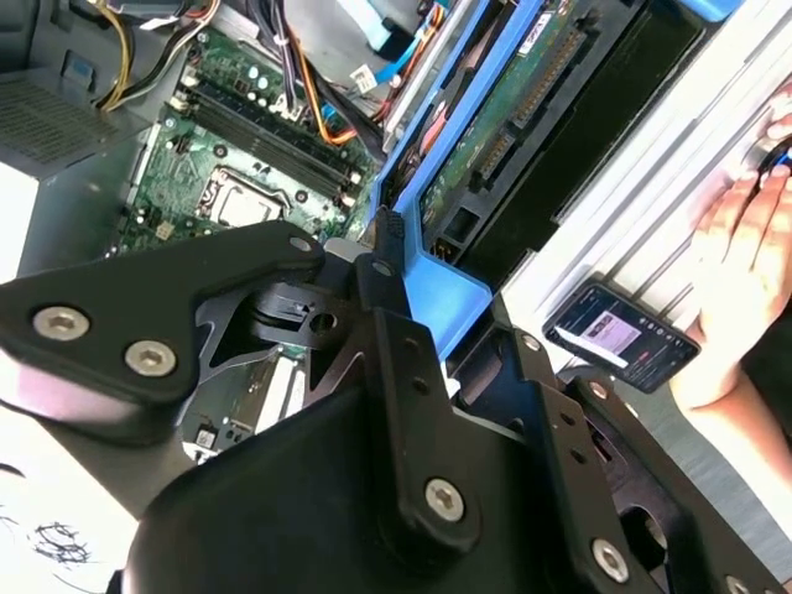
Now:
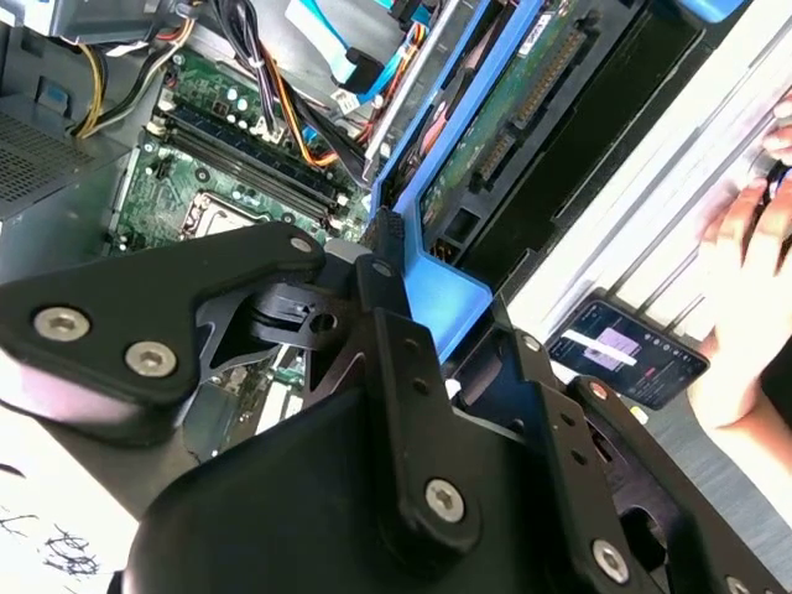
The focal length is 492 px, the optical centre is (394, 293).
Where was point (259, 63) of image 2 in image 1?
[284, 41]
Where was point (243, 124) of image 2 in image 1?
[262, 102]
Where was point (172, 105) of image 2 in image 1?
[195, 81]
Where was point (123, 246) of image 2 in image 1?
[140, 219]
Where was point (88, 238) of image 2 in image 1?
[106, 210]
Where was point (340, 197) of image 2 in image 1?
[354, 175]
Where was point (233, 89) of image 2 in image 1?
[254, 68]
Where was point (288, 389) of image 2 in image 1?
[295, 364]
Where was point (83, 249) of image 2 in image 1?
[101, 221]
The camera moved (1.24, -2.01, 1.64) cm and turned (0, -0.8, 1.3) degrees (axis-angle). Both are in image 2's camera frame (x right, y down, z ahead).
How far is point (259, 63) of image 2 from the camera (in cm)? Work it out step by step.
Match in image 1: (284, 41)
Lens distortion: small
With the camera's turn undone = (284, 41) rotated by (0, 0.8, -1.3) degrees = (286, 44)
Disparity in x = 286 − 259 = 27 px
Pixels from centre = 286 − 394 = -108 px
Depth = (focal length × move right − pixels from centre × move ahead) ÷ disparity = (492 × 1.24 − (-108) × 1.64) ÷ 27 = (610.08 − (-177.12)) ÷ 27 = 787.2 ÷ 27 = 29.2 cm
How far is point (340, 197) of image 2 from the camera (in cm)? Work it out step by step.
Match in image 1: (354, 175)
Lens distortion: small
With the camera's turn undone = (354, 175) rotated by (0, 0.8, -1.3) degrees = (358, 176)
Disparity in y = 176 − 197 = -21 px
Pixels from centre = 176 − 293 = -117 px
Depth = (focal length × move down − pixels from centre × move ahead) ÷ disparity = (492 × (-2.01) − (-117) × 1.64) ÷ (-21) = (-988.92 − (-191.88)) ÷ (-21) = -797.04 ÷ (-21) = 38.0 cm
